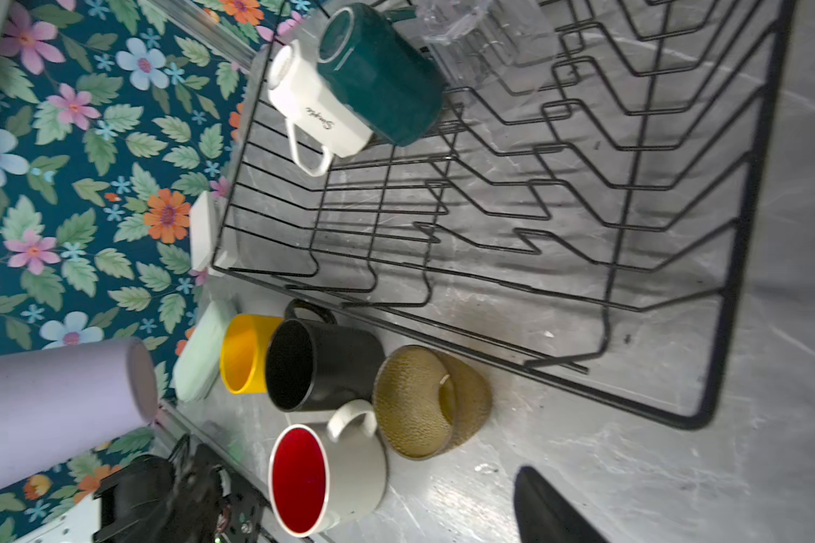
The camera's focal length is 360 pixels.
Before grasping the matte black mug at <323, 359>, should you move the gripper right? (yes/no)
No.
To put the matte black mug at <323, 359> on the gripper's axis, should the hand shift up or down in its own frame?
Move the gripper down.
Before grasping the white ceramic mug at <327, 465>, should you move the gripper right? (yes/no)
No.
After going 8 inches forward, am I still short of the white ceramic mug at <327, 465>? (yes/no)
No.
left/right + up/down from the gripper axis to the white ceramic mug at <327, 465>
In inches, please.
Go 0.9 inches left and 6.9 inches down.
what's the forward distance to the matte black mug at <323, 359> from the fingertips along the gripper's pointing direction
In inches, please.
Close to 7.5 inches.
